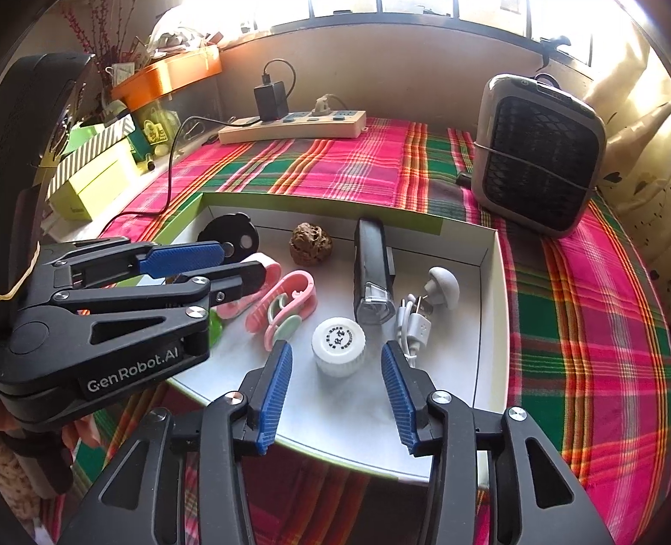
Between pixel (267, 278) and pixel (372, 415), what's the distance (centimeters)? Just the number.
10.1
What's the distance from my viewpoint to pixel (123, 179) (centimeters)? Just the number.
36.4
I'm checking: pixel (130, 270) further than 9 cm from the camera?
Yes.
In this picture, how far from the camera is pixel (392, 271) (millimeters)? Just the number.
150
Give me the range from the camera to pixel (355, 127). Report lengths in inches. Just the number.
13.3
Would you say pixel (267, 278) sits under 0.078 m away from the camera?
No.
